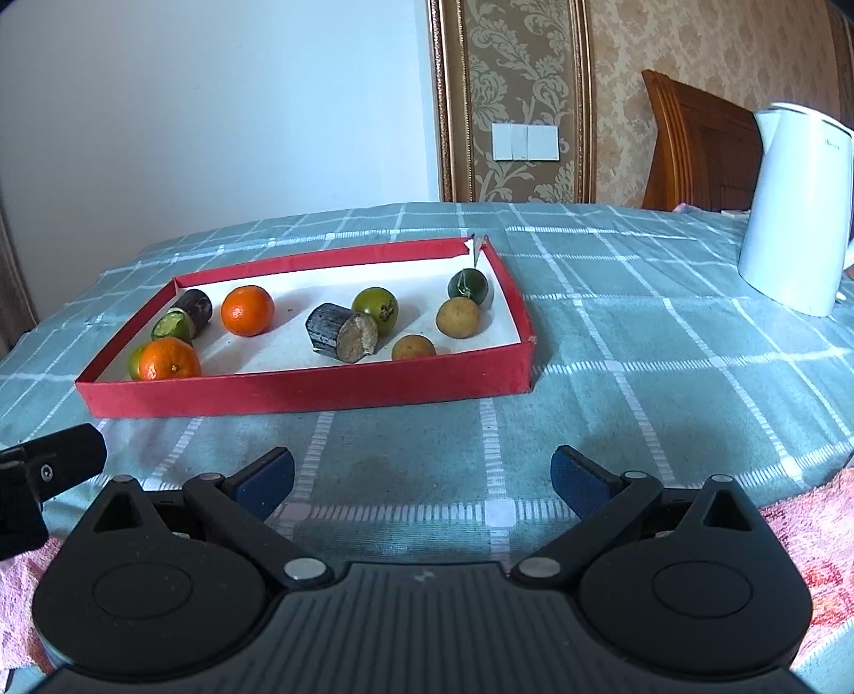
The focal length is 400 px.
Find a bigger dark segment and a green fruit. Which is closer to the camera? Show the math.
Bigger dark segment: pixel (342, 334), depth ~ 24.5 cm
Green fruit: pixel (377, 307), depth ~ 27.1 cm
Comparison: 24.5 < 27.1
Closer: bigger dark segment
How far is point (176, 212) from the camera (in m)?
0.80
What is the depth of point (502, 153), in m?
0.82
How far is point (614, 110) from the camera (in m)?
0.85
